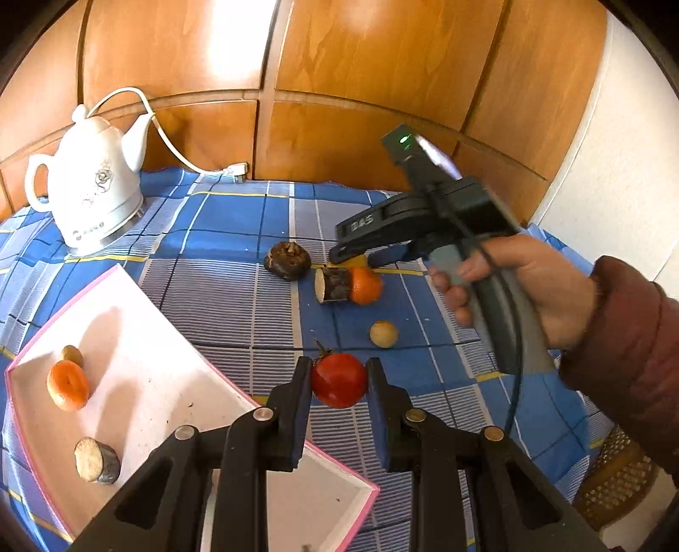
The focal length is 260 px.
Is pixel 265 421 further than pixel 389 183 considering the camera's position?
No

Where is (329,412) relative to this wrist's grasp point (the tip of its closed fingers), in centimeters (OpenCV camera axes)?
(-0.6, 5.4, 5.6)

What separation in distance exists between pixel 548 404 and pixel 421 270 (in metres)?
0.25

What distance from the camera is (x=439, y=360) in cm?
24.3

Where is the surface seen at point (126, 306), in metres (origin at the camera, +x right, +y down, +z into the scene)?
(-0.204, 0.010, 0.191)

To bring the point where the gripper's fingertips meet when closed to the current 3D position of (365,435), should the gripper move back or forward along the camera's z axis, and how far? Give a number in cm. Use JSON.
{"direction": "forward", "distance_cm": 4.9}

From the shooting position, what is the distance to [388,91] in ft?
1.11

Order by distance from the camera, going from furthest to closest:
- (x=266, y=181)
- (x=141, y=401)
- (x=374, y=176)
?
1. (x=374, y=176)
2. (x=266, y=181)
3. (x=141, y=401)

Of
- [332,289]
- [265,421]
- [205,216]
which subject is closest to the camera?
[265,421]

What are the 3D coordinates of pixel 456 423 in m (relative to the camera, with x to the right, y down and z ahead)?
(0.107, 0.115, 0.197)

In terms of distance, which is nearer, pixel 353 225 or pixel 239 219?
pixel 353 225

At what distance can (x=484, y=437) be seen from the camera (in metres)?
0.06

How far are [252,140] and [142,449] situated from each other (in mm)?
453

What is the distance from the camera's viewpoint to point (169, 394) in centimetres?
15.8

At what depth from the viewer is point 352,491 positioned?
143 millimetres

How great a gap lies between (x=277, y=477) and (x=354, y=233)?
0.18 m

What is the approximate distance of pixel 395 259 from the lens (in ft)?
0.89

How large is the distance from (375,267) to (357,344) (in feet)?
0.33

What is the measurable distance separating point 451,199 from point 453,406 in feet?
0.59

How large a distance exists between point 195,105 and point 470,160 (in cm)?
55.0

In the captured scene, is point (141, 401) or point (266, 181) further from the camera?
point (266, 181)

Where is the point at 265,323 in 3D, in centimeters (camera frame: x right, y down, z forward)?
(-6.5, 2.5, 22.9)

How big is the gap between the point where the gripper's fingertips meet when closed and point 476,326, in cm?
10.2

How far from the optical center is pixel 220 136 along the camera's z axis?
0.35 m

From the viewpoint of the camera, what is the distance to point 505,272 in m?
0.14

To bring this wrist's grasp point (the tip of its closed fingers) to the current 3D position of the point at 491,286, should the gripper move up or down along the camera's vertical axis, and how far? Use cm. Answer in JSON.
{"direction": "up", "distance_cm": 4.1}

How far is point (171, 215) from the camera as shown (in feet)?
0.99
